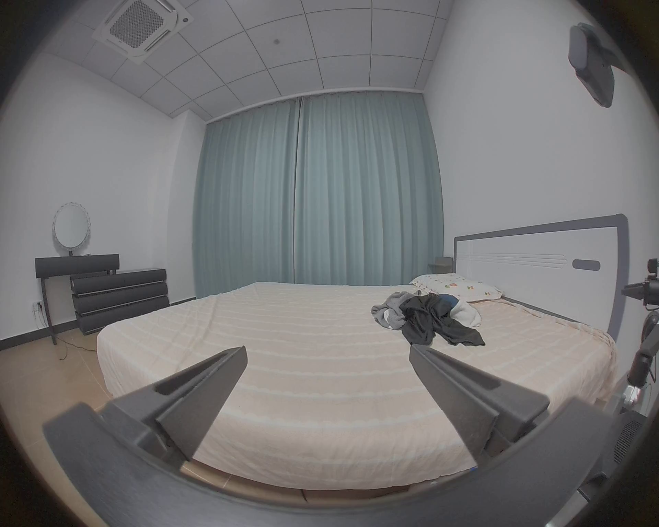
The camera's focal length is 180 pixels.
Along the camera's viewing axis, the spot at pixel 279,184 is 1.97 meters out.
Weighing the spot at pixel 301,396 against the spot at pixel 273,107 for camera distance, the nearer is the spot at pixel 301,396.
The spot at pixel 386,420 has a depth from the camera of 0.25 meters.
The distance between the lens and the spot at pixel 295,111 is 1.91 meters.
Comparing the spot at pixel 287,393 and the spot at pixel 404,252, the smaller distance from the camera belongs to the spot at pixel 287,393.
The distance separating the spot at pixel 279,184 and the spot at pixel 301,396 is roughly 2.12 meters.
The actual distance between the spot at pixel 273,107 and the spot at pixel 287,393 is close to 3.05 meters.
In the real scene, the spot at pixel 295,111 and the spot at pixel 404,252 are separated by 2.29 meters, point to point.
